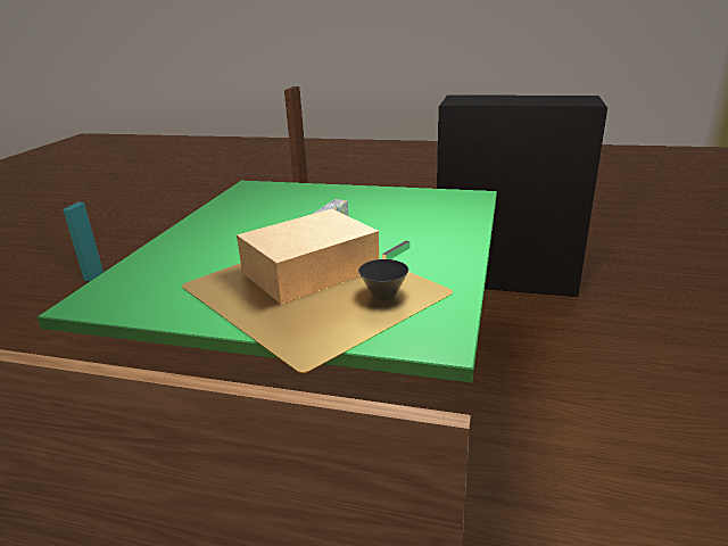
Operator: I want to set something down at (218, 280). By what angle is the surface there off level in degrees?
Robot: 0
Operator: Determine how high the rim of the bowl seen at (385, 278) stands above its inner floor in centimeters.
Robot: 5
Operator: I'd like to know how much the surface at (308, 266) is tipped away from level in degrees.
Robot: 90
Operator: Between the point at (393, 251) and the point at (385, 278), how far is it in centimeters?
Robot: 13
